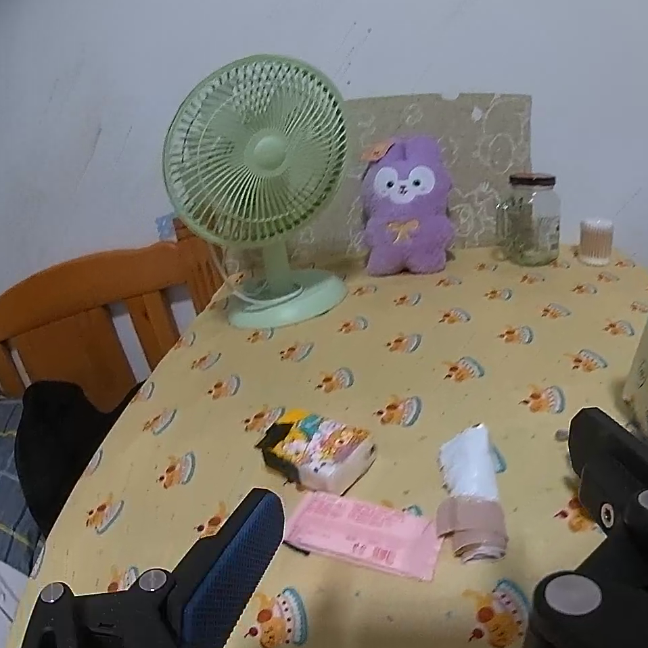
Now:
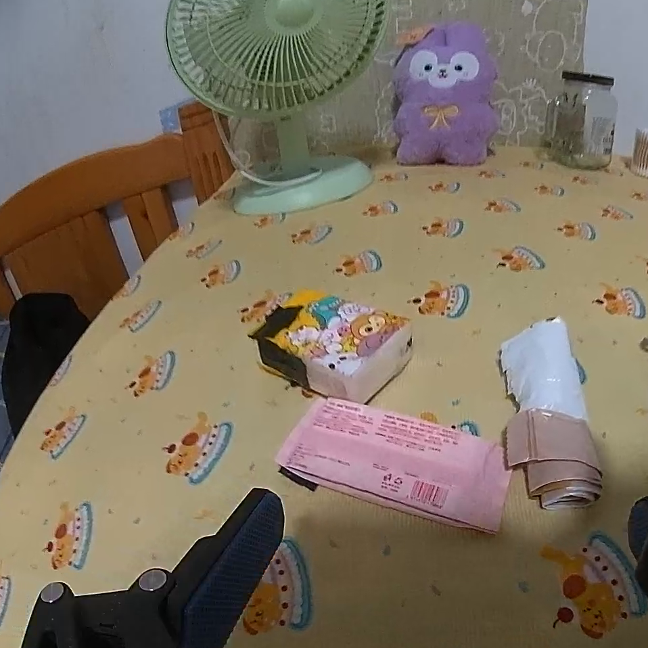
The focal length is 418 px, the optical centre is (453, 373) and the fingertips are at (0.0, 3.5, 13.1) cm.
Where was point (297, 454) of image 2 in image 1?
[294, 531]
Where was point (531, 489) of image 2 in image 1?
[455, 550]
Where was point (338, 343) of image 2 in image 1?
[320, 453]
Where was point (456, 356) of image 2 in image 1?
[407, 457]
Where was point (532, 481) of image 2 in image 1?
[456, 545]
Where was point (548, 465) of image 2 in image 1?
[466, 533]
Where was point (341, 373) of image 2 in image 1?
[322, 474]
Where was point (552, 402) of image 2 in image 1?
[471, 489]
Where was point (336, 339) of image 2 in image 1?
[318, 449]
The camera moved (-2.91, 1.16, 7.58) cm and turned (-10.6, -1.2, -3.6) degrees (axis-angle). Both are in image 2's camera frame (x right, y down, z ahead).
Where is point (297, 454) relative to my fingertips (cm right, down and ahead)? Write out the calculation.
Match in image 1: (294, 531)
Lens distortion: too large to triangulate
Depth ≈ 16.3 cm
Right of the camera ≈ -6.5 cm
Down from the camera ≈ 3.3 cm
From the fingertips = (right, down, depth) − fingertips = (-6.5, 3.3, 16.3) − (0.0, 3.5, 13.1) = (-6.5, -0.2, 3.2) cm
Is that point where the fingertips would close? no
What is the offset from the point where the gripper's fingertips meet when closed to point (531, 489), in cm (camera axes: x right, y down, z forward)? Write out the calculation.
Match in image 1: (455, 550)
Lens distortion: small
Without the rotation = (455, 550) rotated by (10.6, 1.2, 3.6) degrees = (455, 465)
Disparity in x = 455 − 531 = -76 px
Pixels from centre = 455 − 453 = 2 px
Depth = (focal length × move right − pixels from centre × move ahead) ÷ disparity = (418 × (-2.91) − 2 × 7.58) ÷ (-76) = (-1216.38 − 15.16) ÷ (-76) = -1231.54 ÷ (-76) = 16.2 cm
Right of the camera ≈ 3.2 cm
Down from the camera ≈ 4.7 cm
From the fingertips = (right, down, depth) − fingertips = (3.2, 4.7, 16.2) − (0.0, 3.5, 13.1) = (3.2, 1.2, 3.1) cm
Is that point where the fingertips would close? no
